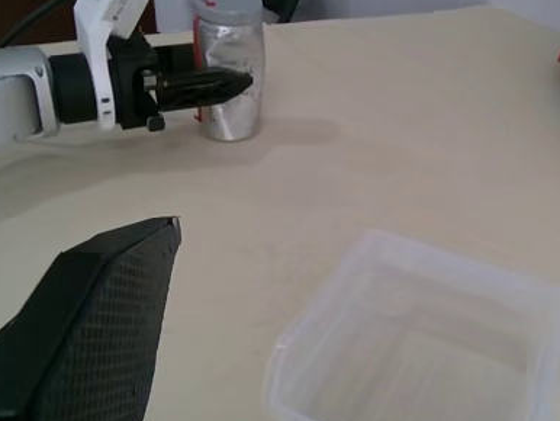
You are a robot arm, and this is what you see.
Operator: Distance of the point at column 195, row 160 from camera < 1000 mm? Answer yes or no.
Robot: Yes.
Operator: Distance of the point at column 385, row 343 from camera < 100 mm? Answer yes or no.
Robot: No.
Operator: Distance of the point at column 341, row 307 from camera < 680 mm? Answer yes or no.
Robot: Yes.
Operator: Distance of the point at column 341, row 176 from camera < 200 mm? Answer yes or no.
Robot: No.
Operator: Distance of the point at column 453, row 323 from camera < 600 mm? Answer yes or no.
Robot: Yes.
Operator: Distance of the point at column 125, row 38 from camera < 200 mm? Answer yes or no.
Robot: No.
